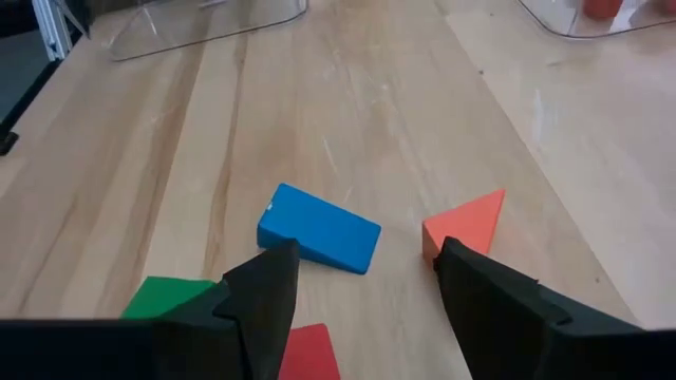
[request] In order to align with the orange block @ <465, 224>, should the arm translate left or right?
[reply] right
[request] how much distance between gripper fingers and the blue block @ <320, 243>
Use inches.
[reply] about 2.6 inches
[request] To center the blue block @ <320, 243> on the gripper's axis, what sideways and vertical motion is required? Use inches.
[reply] left: 0.8 inches and down: 1.1 inches
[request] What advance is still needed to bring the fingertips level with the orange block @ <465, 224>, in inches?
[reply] about 1.6 inches
